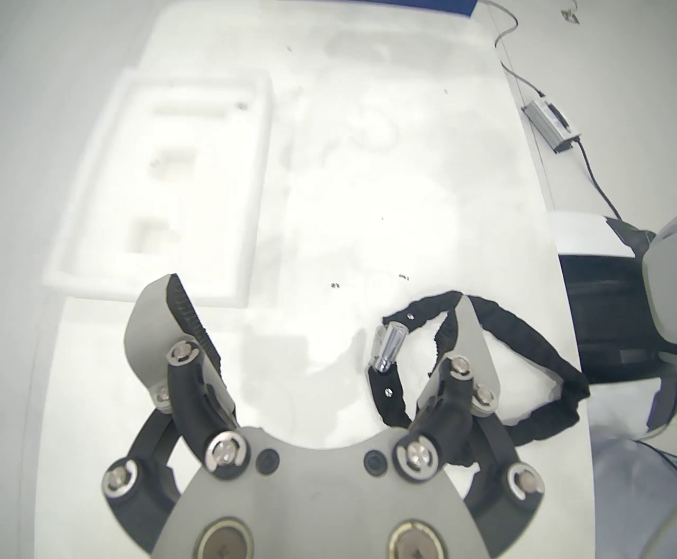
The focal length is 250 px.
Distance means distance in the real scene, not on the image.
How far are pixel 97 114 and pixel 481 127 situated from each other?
0.569 meters

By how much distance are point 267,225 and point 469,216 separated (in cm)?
25.8

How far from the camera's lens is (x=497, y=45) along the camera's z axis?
1292mm

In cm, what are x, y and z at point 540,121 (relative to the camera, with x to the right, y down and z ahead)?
(102.7, -77.4, 112.2)

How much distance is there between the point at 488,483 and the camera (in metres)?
0.066

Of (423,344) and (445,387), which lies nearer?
(445,387)

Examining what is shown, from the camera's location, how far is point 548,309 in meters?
0.292

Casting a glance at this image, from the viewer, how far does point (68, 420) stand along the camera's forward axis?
0.786 feet

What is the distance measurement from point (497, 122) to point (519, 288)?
0.261 metres

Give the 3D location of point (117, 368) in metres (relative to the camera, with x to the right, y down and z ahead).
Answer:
(-0.218, 0.088, 0.256)

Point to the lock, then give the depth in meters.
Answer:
[389,343], 0.241 meters

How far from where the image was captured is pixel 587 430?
10.07 inches

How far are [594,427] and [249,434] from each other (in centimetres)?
60.4

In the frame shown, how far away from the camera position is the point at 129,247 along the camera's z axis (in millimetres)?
257

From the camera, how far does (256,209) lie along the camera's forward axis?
297 mm

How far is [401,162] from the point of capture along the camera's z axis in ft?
1.109

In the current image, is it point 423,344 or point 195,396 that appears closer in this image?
point 195,396

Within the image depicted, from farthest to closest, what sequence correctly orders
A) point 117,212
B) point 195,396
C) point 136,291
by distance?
point 117,212 → point 136,291 → point 195,396
